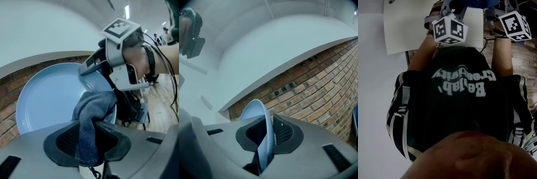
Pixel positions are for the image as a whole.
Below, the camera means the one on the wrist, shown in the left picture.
[INFO] more remote of the cloth at (93, 106) and the plate at (50, 97): plate
[INFO] Euclidean distance the cloth at (93, 106) to the plate at (50, 97) (mm): 122
[INFO] distant one of the spot at (98, 34), the spot at (29, 118): spot at (98, 34)
[INFO] the spot at (94, 60) depth value (mm): 141
[INFO] distance from camera to the spot at (117, 87) (mm): 120
[INFO] the spot at (97, 60)/the spot at (127, 43) closer to camera: spot at (127, 43)
[INFO] distance from camera to the spot at (106, 62) (mm): 132
